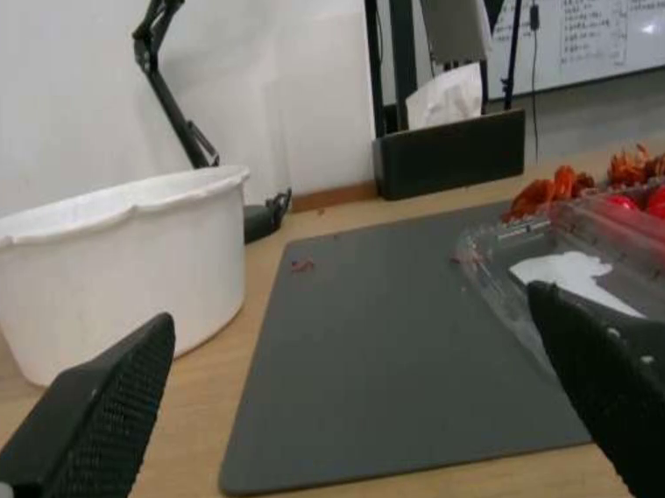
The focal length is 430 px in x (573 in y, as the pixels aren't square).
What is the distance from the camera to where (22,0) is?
2.361 ft

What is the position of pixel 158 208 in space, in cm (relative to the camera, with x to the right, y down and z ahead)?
(-11.4, -2.0, 27.4)

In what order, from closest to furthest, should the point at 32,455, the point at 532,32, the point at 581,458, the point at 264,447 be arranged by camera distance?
the point at 32,455 < the point at 581,458 < the point at 264,447 < the point at 532,32

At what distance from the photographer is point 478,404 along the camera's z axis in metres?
0.211

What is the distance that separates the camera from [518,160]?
2.286 ft

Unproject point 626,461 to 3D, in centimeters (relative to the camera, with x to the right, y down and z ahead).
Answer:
(5.8, 3.2, 8.5)

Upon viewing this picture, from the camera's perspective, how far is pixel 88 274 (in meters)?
0.268

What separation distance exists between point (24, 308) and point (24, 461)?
0.853ft

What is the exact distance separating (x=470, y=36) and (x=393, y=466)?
4.363 ft

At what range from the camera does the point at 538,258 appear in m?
0.341

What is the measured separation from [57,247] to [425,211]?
0.454 meters

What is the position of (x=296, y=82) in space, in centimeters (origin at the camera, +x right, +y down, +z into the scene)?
(-6.2, -21.0, 72.8)

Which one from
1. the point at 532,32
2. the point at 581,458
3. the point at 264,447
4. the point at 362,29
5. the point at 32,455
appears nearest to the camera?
the point at 32,455

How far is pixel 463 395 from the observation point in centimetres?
22.0

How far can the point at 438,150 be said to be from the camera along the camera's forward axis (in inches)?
26.81

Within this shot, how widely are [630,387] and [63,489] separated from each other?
104 millimetres

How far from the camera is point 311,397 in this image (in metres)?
0.242

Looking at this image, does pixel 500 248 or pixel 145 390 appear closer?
pixel 145 390

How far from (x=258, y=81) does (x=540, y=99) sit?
248.0cm

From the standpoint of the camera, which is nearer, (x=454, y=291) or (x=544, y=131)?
(x=454, y=291)

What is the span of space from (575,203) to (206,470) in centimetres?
33.7

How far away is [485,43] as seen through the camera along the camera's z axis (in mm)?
1254

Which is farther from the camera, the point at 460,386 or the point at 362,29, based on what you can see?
the point at 362,29
